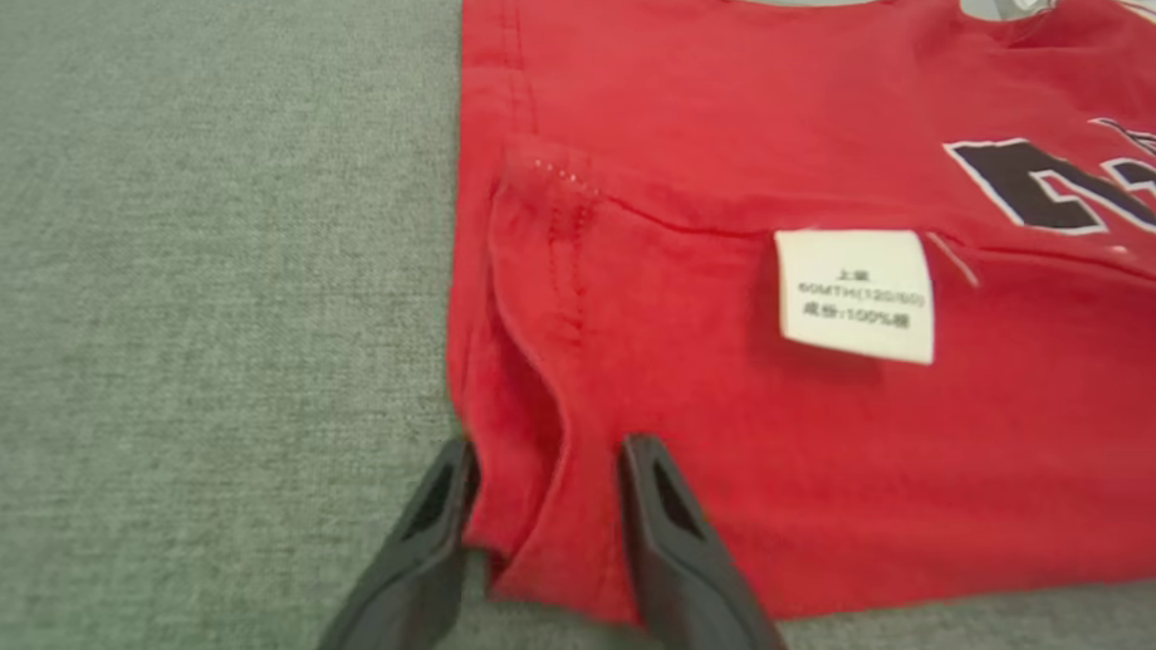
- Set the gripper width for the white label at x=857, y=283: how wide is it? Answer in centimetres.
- 3 centimetres
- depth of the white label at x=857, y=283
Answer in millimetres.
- 108 millimetres
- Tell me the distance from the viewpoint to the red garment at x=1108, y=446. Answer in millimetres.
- 110 millimetres
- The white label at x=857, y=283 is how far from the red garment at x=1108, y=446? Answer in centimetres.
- 6 centimetres
